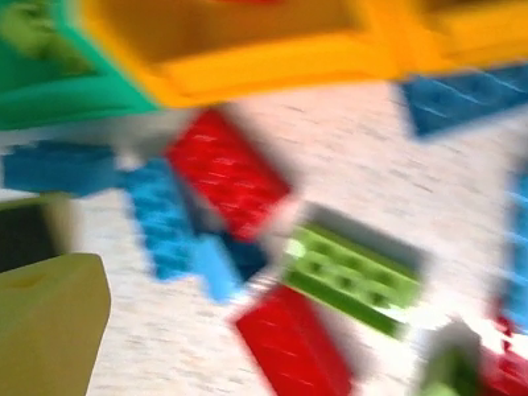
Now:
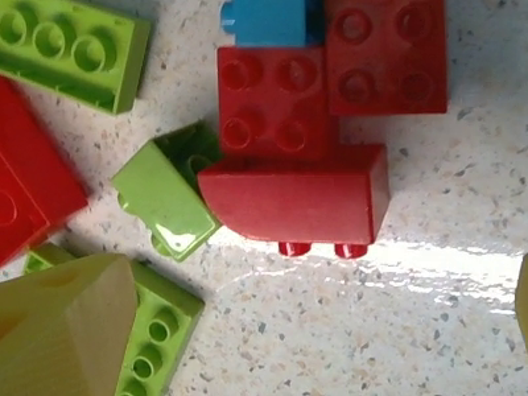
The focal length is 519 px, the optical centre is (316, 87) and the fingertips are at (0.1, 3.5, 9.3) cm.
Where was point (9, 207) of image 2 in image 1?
[313, 391]
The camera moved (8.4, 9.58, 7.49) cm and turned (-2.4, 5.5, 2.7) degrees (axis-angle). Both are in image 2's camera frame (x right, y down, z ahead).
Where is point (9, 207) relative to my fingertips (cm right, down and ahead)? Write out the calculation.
Same point in image 1: (313, 391)
Lens distortion: small
Without the rotation = (313, 391) rotated by (2.4, -5.5, -2.7) degrees = (277, 365)
Shift in x = 277 - 9 = 268 px
Pixels from centre = 277 - 316 = -39 px
Depth = (focal length * move right - pixels from centre * move ahead) / shift = (519 * 8.4 - (-39) * 7.49) / 268 = (4359.6 - (-292.11)) / 268 = 4651.71 / 268 = 17.4 cm
Right of the camera = (x - centre x) * depth / focal length = (9 - 316) * 17.4 / 519 = -10.3 cm
Down from the camera = (y - centre y) * depth / focal length = (207 - 87) * 17.4 / 519 = 4.0 cm
From the fingertips = (right, down, depth) - fingertips = (-10.3, 4.0, 17.4) - (0.1, 3.5, 9.3) = (-10.4, 0.5, 8.1) cm
Between the fingers? no
